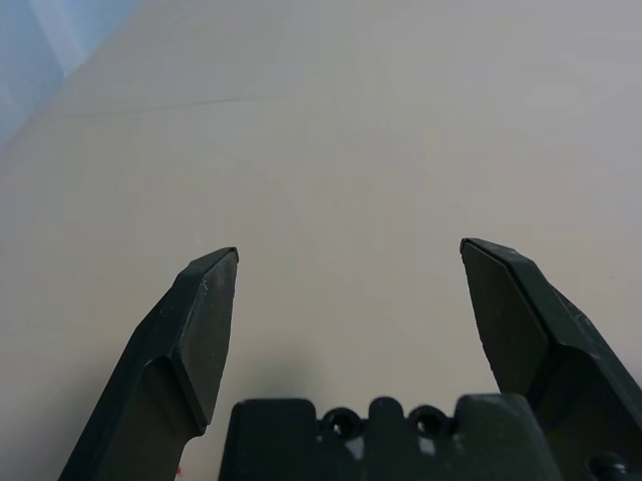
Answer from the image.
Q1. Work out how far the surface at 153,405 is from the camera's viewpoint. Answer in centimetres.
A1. 7.5 cm.

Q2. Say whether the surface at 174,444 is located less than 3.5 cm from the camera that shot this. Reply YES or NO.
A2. NO.

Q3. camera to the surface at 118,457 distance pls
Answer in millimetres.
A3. 64 mm.

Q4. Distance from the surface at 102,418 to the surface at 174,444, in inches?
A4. 0.9 in.

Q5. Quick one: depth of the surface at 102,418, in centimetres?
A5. 6.5 cm.

